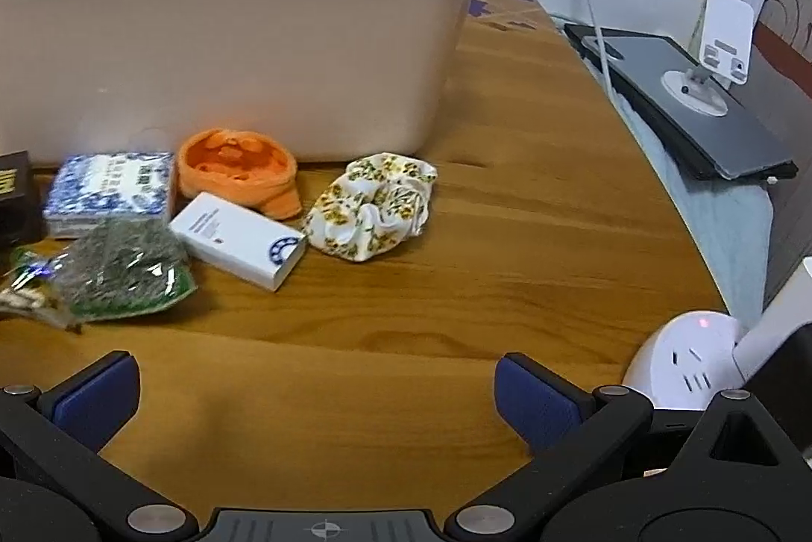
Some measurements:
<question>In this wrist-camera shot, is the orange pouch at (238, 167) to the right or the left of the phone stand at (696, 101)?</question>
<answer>left</answer>
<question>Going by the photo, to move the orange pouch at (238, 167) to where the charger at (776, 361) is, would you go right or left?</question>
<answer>right</answer>
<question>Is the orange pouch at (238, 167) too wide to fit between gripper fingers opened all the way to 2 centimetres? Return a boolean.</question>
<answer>true</answer>
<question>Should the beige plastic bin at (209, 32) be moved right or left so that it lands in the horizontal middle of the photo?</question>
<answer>right</answer>
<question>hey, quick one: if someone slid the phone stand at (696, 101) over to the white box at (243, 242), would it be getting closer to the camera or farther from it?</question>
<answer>closer</answer>
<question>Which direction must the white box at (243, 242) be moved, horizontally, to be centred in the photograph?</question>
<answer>right</answer>
